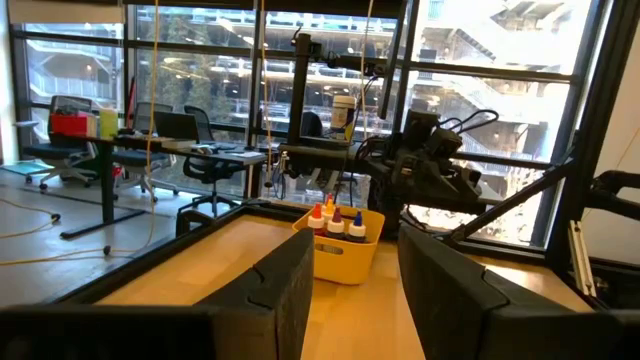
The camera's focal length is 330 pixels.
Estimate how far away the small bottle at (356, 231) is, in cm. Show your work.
True size ≈ 4.3 cm
Endpoints: (356, 215), (356, 242)
Size in the image = 242 - 215 = 27 px
Depth = focal length · true size / size in the image = 330 · 4.3 / 27 = 52.6 cm
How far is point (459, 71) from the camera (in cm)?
291.7
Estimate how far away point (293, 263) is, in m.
0.076
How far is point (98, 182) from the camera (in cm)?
367.0
